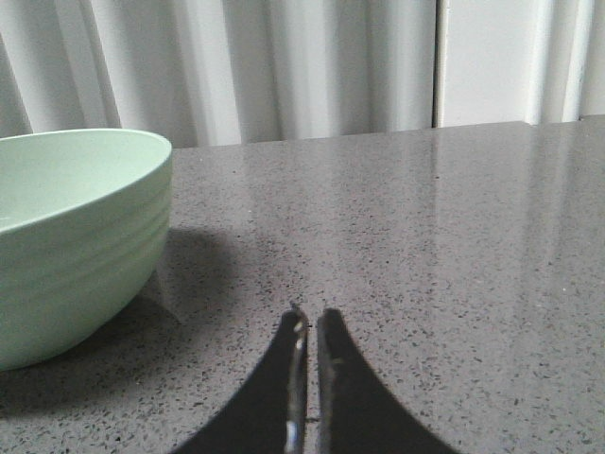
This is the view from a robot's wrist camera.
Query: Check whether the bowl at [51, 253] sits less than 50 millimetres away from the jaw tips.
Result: No.
